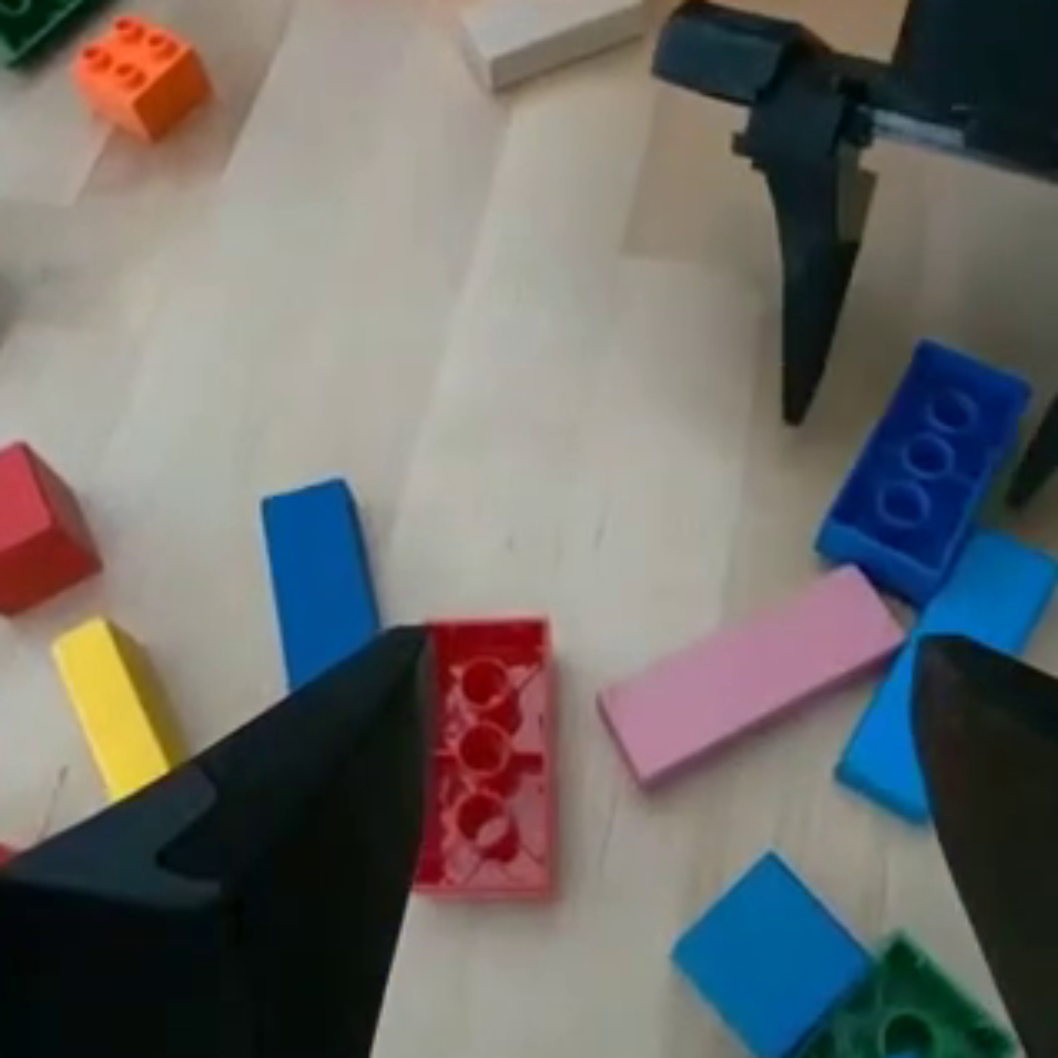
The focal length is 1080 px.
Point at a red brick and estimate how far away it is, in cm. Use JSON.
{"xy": [484, 756], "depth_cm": 25.5}
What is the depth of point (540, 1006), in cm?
24.8
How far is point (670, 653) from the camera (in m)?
0.283
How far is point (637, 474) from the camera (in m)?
0.307
